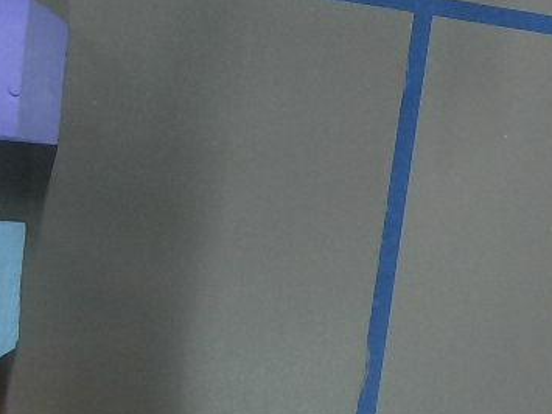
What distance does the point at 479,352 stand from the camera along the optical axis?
1.240 feet

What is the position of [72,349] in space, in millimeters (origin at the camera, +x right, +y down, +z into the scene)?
(-101, 71, 375)

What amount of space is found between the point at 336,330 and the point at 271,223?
0.066 metres

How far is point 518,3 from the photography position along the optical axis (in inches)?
14.59

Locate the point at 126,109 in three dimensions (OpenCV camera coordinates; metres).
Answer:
(-0.075, -0.049, 0.370)

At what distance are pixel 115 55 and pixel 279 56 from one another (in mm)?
82

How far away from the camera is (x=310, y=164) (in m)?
0.373

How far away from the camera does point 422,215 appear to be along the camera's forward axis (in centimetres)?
37.5

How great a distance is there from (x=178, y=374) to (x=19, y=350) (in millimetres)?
79

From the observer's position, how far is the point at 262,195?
373 mm

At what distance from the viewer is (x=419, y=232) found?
375 mm

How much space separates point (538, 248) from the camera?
0.376 metres

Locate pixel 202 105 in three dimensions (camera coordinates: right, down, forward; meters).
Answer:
(-0.037, -0.052, 0.371)

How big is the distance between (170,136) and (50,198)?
67 millimetres

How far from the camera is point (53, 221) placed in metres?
0.372

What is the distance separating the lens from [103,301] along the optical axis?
0.374 m

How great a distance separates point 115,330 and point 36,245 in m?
0.058

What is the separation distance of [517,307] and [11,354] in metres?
0.260
